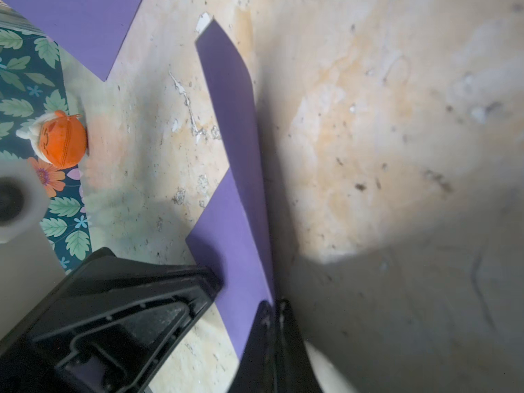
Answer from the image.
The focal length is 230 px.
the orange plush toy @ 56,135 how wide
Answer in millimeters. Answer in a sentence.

To grasp the orange plush toy @ 56,135, the gripper must open about 97mm.

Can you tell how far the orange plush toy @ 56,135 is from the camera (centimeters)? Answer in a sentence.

From the viewpoint of this photo, the orange plush toy @ 56,135 is 38.7cm away.

